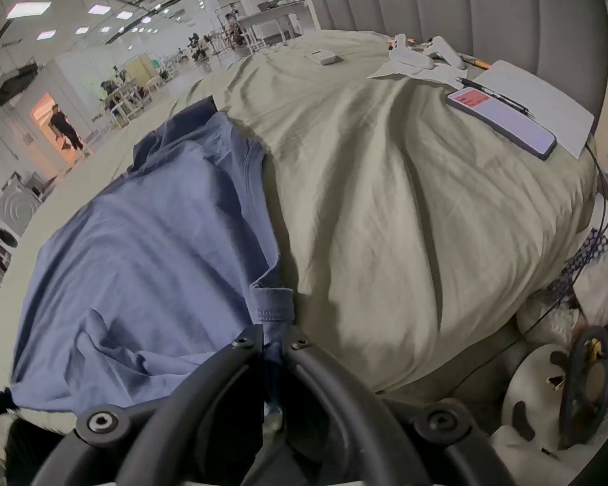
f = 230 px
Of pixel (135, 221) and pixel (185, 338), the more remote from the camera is pixel (135, 221).
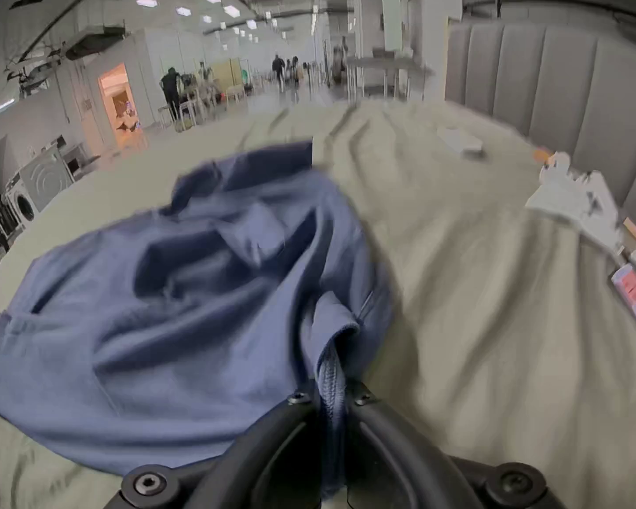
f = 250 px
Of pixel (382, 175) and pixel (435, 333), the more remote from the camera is pixel (382, 175).
